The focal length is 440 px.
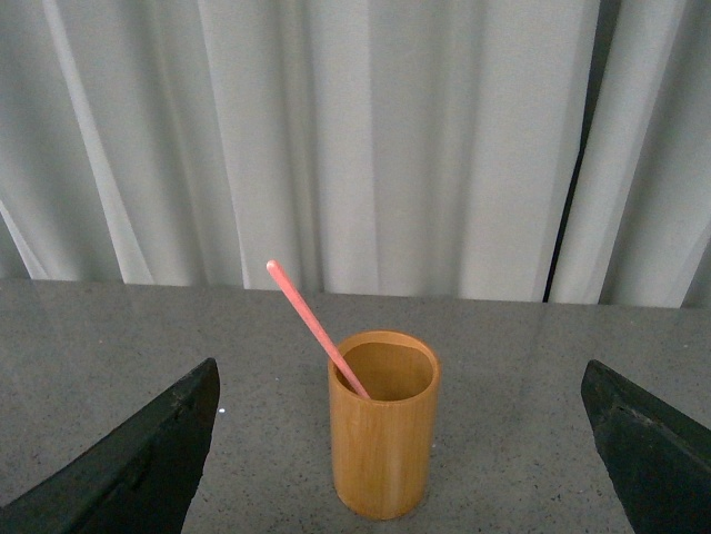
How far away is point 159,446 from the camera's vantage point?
0.07 meters

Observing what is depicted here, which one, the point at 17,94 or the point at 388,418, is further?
the point at 17,94

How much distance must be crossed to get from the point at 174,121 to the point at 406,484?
52.4cm

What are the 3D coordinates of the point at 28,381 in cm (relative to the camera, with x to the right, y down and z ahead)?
(-38.0, 12.5, 50.7)

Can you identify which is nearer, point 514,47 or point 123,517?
point 123,517

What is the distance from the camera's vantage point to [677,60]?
0.48m

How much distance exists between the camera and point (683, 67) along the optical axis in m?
0.49

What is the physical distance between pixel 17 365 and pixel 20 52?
15.21 inches

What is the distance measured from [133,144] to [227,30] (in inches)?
7.69

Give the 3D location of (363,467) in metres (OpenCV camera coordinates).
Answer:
(0.005, 0.144, 0.325)

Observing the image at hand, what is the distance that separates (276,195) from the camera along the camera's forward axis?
1.925 ft

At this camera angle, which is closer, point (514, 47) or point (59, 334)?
point (514, 47)

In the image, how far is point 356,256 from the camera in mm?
619

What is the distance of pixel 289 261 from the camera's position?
2.131 feet

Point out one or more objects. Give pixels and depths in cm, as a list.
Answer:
- chopstick (317,328): 30.8 cm
- holder (383,441): 30.7 cm

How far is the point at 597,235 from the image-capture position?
56.9 centimetres

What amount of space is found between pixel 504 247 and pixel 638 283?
0.20m

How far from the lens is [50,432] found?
441 mm
